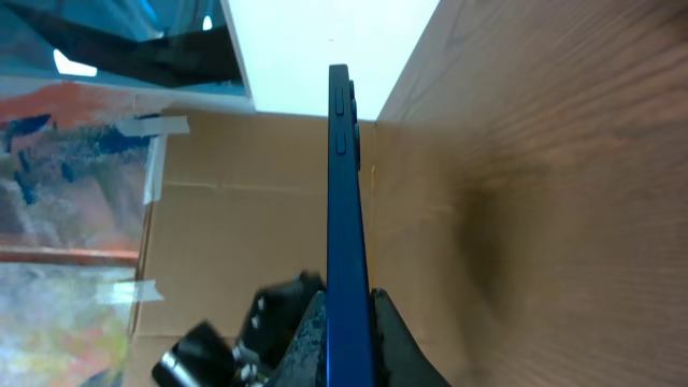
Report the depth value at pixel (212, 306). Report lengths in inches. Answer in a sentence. From the lens, pixel (212, 306) is about 33.6 inches away.
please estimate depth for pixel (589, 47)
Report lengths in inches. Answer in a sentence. The distance between the lens and pixel (589, 47) is 10.0 inches.
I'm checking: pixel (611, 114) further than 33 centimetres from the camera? Nope
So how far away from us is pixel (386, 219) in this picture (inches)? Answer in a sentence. Pixel (386, 219) sits 32.4 inches from the camera.
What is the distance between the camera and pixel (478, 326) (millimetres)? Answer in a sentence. In camera coordinates, pixel (478, 326) has a depth of 382 millimetres.
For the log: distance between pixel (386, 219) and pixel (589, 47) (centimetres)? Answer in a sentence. Measured in 3D, the distance from pixel (386, 219) to pixel (589, 47) is 59.9 centimetres.
